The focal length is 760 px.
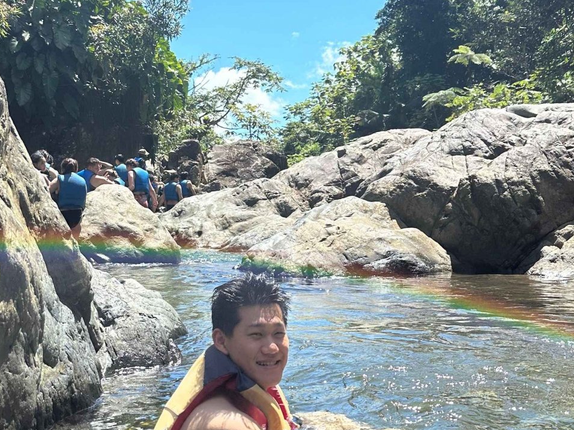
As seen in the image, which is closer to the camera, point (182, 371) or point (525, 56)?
point (182, 371)

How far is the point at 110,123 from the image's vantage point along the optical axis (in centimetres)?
2955

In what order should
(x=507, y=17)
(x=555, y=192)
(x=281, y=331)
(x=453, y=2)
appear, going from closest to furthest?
1. (x=281, y=331)
2. (x=555, y=192)
3. (x=507, y=17)
4. (x=453, y=2)

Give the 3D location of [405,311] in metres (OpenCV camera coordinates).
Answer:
(1.43, 1.16, 9.19)

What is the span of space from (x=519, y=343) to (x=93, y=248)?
10.3m

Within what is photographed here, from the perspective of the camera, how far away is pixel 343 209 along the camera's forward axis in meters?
15.7

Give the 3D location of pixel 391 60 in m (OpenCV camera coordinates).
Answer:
(5.31, -7.86, 38.67)

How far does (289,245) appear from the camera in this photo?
47.4 feet

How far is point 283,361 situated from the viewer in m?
3.47

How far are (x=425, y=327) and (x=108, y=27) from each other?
22412mm

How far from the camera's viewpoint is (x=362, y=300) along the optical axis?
10.3 m

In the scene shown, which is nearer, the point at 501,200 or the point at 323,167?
the point at 501,200

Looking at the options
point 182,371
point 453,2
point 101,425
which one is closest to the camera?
point 101,425

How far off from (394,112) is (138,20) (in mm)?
13817

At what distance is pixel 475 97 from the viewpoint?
28208 mm

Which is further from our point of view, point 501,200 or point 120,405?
point 501,200

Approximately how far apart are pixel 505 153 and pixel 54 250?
1178cm

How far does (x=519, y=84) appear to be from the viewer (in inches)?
1119

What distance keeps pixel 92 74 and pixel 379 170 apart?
13481mm

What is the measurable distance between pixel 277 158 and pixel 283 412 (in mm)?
27920

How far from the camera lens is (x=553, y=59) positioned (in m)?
25.9

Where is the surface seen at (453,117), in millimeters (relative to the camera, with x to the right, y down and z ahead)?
(6155, -3627, 28121)

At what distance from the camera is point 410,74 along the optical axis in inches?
1472
